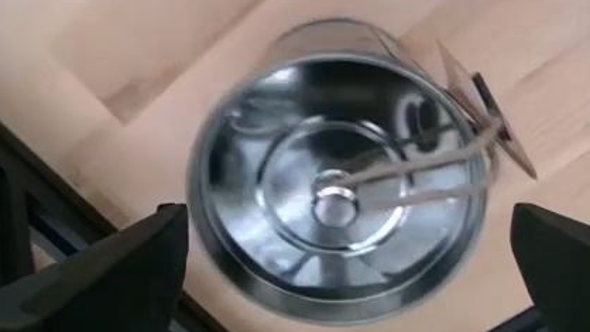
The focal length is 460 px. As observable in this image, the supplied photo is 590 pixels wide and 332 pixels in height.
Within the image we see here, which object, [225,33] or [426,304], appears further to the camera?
[426,304]

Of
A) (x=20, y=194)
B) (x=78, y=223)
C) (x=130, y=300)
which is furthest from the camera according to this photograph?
(x=78, y=223)

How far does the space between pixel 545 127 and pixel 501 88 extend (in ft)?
0.090

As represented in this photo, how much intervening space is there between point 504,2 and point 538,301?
126 millimetres

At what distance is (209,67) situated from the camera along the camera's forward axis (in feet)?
0.637

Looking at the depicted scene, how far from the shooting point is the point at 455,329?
0.240m

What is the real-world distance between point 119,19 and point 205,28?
3.6 centimetres

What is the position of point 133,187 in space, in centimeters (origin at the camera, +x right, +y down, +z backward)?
(-7.6, 1.0, -22.0)

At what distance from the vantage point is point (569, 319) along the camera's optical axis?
8.6 centimetres

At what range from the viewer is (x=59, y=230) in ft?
0.697

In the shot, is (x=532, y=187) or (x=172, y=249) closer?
(x=172, y=249)

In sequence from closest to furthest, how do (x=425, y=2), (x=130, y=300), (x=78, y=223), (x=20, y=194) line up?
(x=130, y=300), (x=425, y=2), (x=20, y=194), (x=78, y=223)

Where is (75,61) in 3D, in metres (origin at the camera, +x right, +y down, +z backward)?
(-0.094, -0.045, -0.198)

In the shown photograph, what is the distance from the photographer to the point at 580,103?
187mm

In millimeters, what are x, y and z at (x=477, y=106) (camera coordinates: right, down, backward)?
(78, -25, -190)

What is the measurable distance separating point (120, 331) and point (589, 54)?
19.5 cm

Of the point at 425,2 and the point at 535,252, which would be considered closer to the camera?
the point at 535,252

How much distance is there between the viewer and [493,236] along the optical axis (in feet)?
0.707

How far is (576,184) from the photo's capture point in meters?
0.202

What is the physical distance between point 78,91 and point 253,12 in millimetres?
86

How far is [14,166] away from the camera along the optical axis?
0.203 m

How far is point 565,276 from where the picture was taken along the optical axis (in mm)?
86

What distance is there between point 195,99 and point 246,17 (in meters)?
0.042
